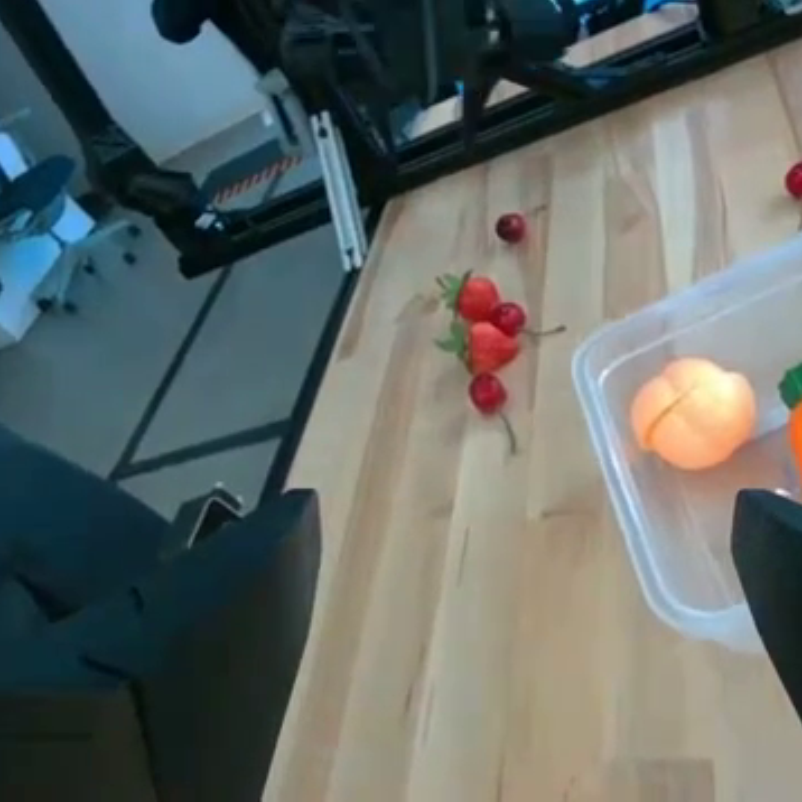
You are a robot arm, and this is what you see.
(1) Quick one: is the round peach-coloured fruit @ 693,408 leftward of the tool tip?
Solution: No.
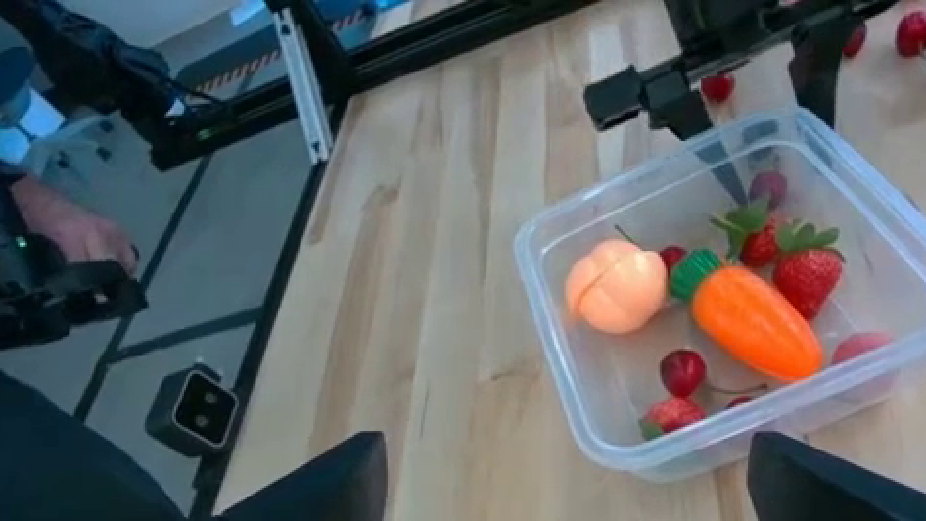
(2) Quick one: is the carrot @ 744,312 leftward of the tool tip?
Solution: No.
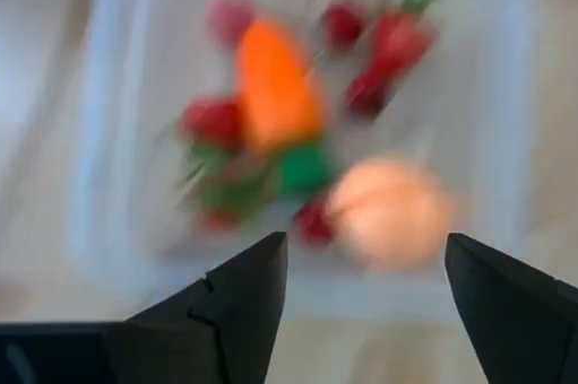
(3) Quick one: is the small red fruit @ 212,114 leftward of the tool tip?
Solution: Yes.
